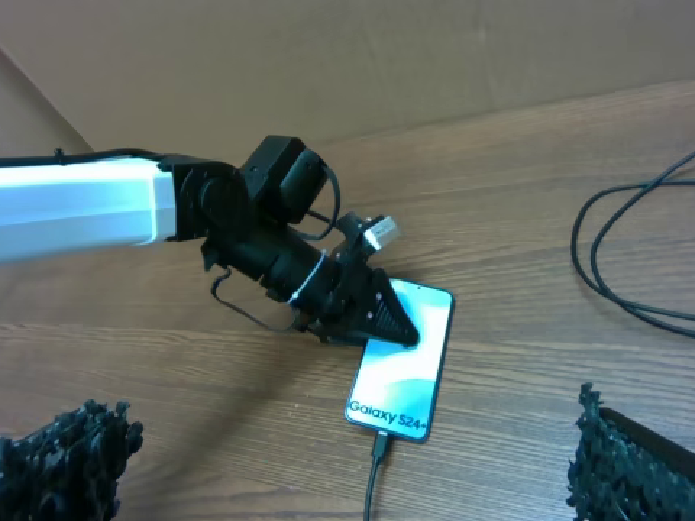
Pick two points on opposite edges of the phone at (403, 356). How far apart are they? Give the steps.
Actual size ≈ 15.1 cm
Edge pixels: (385, 430), (421, 286)
Apparent size = sqrt((421 - 385)^2 + (430 - 286)^2) = 148 px
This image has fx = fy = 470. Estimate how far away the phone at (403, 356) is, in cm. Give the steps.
Depth = focal length * actual size / apparent size = 470 * 15.1 / 148 = 48.0 cm
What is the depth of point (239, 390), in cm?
52.9
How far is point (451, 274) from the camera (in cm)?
52.0
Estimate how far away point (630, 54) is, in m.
0.57
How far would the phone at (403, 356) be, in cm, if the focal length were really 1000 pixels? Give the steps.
Depth = focal length * actual size / apparent size = 1000 * 15.1 / 148 = 102.0 cm
